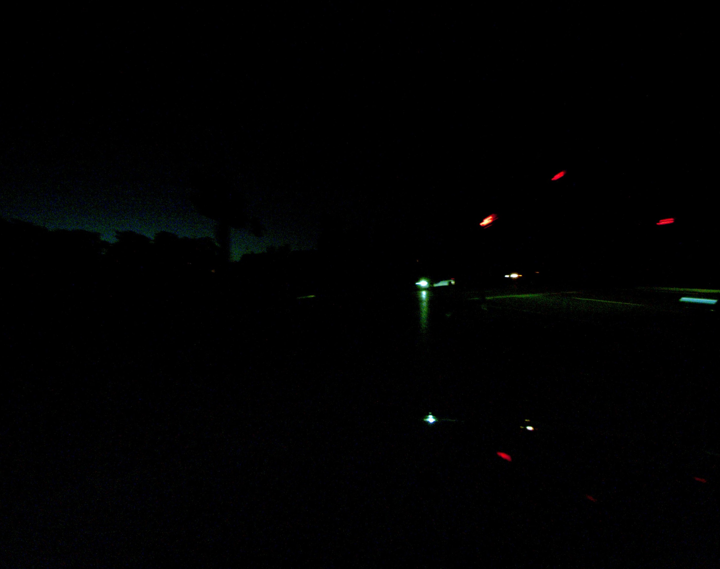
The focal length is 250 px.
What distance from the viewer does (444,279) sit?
88.0ft

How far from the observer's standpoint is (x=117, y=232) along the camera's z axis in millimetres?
37526

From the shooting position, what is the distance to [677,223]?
42.5ft

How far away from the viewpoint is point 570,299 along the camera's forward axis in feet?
41.4

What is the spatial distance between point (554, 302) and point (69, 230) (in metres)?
62.7

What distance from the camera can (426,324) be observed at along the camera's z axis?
883cm

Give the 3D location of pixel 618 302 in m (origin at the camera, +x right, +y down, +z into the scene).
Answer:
(11.08, 0.67, 10.88)

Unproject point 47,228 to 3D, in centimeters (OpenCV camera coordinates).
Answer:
(-5037, -940, 4062)

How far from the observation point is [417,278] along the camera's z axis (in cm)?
4044

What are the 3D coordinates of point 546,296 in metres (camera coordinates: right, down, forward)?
(10.51, 0.53, 14.36)

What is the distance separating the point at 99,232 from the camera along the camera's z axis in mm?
41254

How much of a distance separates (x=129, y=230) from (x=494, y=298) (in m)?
52.5

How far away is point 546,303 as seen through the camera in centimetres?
1187

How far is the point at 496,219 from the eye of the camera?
47843 mm
